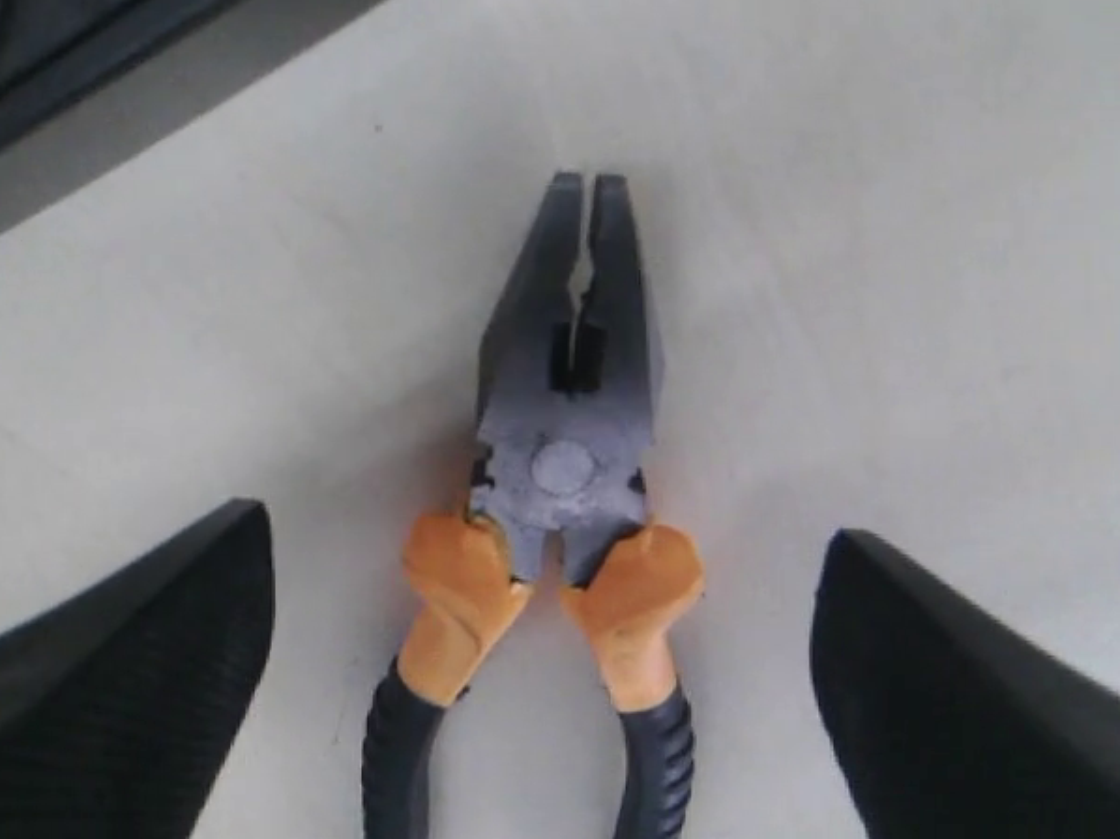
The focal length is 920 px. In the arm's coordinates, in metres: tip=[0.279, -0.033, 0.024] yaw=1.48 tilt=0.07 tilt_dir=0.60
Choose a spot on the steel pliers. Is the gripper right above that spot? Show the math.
Steel pliers: at (568, 411)
Spot straight below the gripper: (532, 531)
Offset right in the picture: about 0.005 m
Offset up in the picture: about 0.020 m
Picture right, in the arm's axes = (cos(yaw), sin(yaw)) = (cos(1.48), sin(1.48)) = (0.091, 0.996)
Picture up, in the arm's axes = (-sin(yaw), cos(yaw)) = (-0.996, 0.091)
Move = offset right * picture right + offset up * picture up = 0.005 * (0.091, 0.996) + 0.020 * (-0.996, 0.091) = (-0.019, 0.007) m
Goal = tip + move = (0.279, -0.033) + (-0.019, 0.007) = (0.260, -0.026) m
Length of the move = sqrt((-0.019)^2 + 0.007^2) = 0.02025 m
Lined up (within 0.02 m)? 0.02025 >= 0.02, so no
